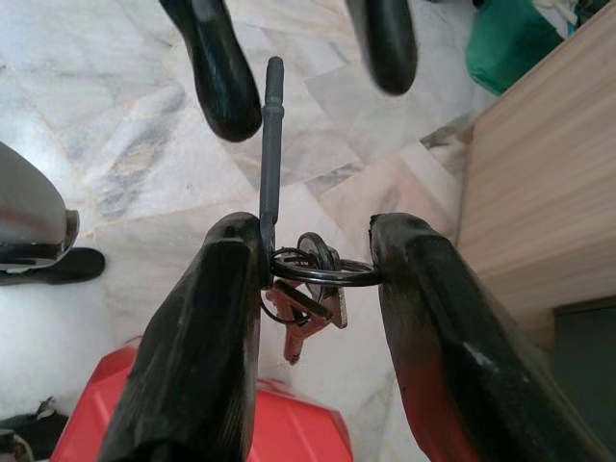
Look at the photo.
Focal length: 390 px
Say the depth of point (115, 127).
Answer:
903 millimeters.
What depth would a depth sensor at the camera report for point (477, 166)?
Answer:
1061 millimeters.
Say the depth of point (333, 264).
Answer:
100 millimeters.
Tell me whether point (77, 116) is closer to the camera than point (603, 157).
Answer:
No.
i need the depth for point (460, 193)
Answer:
1167 millimeters.
In this image, is point (564, 43) over 640 millimeters away from the camera?
Answer:
Yes.
